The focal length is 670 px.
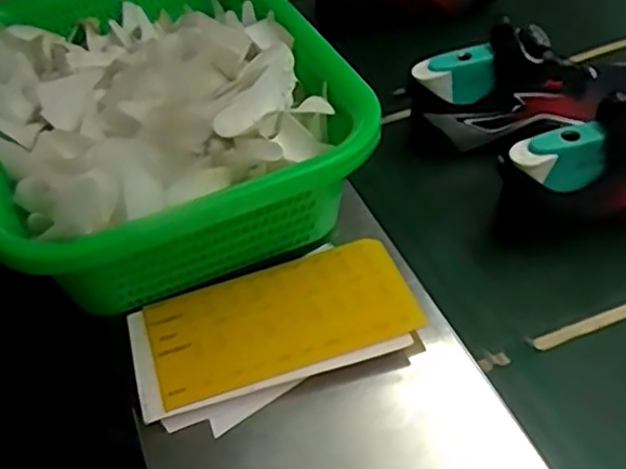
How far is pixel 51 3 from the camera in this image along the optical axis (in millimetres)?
706

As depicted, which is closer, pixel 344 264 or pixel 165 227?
pixel 165 227

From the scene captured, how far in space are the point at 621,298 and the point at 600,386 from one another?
80 millimetres

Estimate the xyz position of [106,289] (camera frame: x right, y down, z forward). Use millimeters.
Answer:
(-149, 39, 474)

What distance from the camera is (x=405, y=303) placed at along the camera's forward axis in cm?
49.3

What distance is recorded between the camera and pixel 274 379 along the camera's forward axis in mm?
460

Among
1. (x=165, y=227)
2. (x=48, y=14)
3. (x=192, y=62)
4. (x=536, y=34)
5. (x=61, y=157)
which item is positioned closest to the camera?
(x=165, y=227)

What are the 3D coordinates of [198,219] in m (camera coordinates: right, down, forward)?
(-0.076, -0.009, 0.443)

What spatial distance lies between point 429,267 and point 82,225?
0.922 feet

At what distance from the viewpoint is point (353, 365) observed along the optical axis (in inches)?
18.39

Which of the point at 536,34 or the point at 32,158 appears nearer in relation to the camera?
the point at 32,158

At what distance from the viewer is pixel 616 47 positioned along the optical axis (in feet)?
2.595

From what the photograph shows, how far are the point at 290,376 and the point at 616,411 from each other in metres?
0.236

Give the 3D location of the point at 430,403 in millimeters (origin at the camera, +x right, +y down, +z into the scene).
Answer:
(79, 114, 450)

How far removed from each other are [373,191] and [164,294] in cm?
21.7

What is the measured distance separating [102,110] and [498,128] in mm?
363

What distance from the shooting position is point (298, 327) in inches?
18.99

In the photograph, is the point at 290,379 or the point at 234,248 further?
the point at 234,248

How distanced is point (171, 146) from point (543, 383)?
329 millimetres

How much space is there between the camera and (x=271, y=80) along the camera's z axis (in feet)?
1.776

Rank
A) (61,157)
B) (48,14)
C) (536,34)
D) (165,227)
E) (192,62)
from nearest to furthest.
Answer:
(165,227)
(61,157)
(192,62)
(536,34)
(48,14)

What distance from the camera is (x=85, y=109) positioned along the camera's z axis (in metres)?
0.552

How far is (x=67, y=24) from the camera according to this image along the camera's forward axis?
0.715 m
